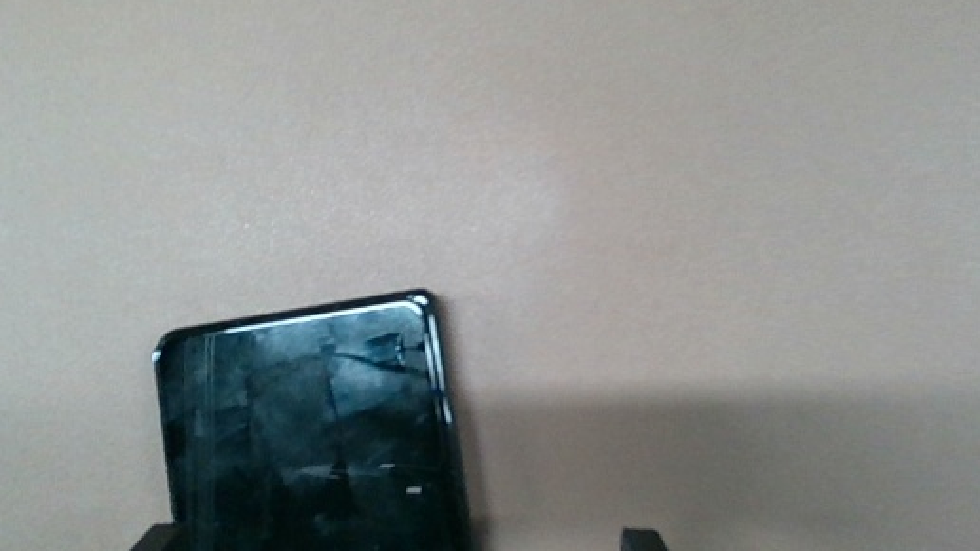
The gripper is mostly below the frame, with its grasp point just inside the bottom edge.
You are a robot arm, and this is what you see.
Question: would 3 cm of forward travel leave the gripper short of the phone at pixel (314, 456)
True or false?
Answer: false

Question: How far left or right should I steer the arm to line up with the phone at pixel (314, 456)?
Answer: About 24 mm left, I think.

